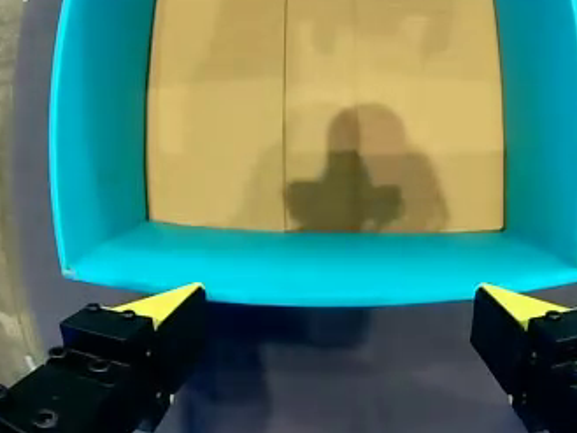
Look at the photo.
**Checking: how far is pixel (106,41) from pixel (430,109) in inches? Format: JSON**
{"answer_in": 11.8}

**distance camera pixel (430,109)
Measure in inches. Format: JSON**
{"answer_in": 12.3}

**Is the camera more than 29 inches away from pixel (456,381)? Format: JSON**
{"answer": false}

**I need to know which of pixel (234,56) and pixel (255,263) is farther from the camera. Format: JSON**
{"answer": "pixel (234,56)"}

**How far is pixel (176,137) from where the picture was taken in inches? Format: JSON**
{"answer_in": 13.8}

